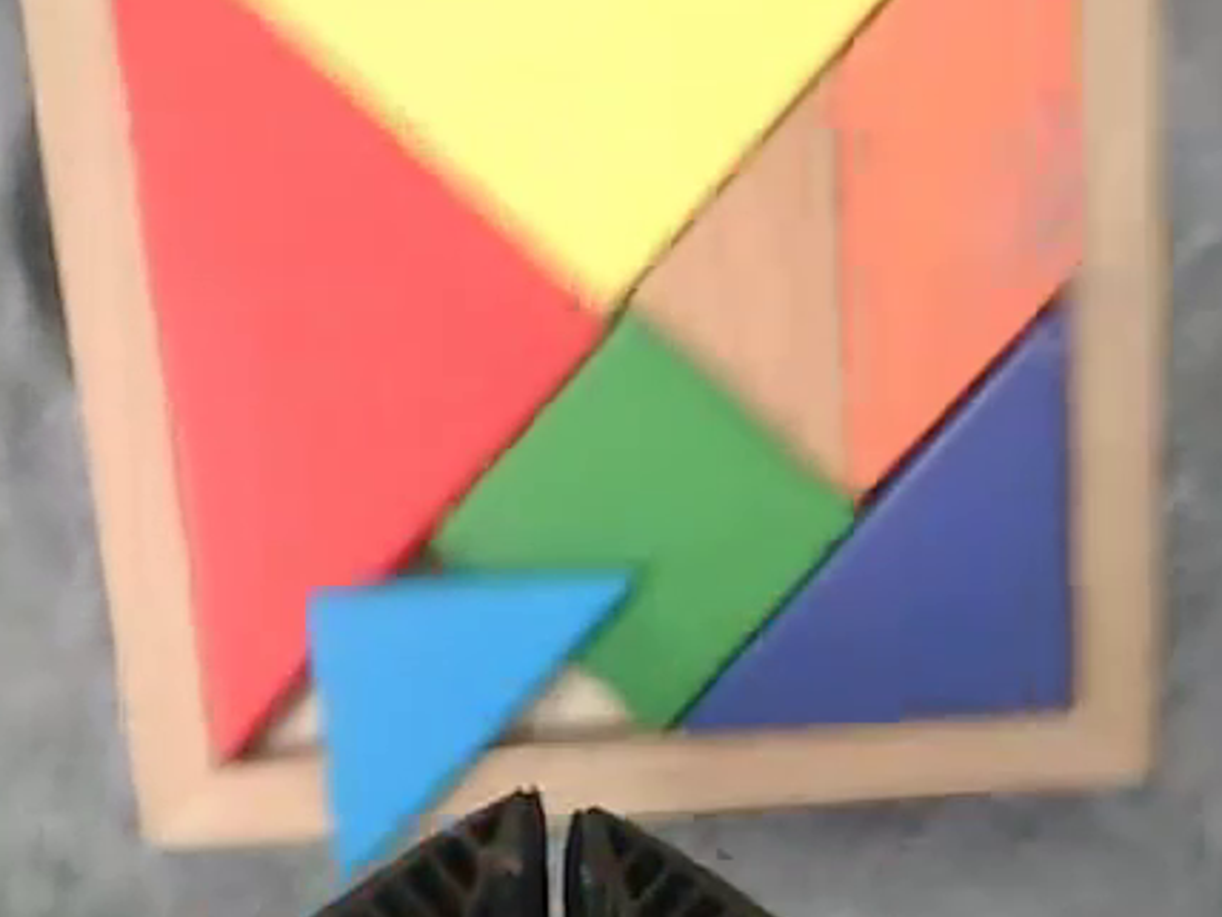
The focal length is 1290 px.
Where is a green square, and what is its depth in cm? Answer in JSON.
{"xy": [669, 492], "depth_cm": 15.5}
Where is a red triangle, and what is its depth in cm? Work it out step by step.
Location: (298, 375)
Opposite edges: (162, 352), (574, 295)
Span in pixels = sqrt((574 - 162)**2 + (352 - 295)**2) = 416 px
True span ~ 4.8 cm
Distance = focal length * true span / span in pixels = 1290 * 4.8 / 416 = 14.9 cm
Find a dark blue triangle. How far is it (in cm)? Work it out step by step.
Location: (940, 572)
Opposite edges: (866, 511), (1069, 687)
Span in pixels = sqrt((1069 - 866)**2 + (687 - 511)**2) = 269 px
True span ~ 3.4 cm
Distance = focal length * true span / span in pixels = 1290 * 3.4 / 269 = 16.3 cm
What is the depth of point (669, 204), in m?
0.15
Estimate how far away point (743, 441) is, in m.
0.15
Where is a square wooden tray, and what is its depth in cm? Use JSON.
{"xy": [1114, 375], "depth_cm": 15.8}
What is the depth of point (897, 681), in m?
0.16
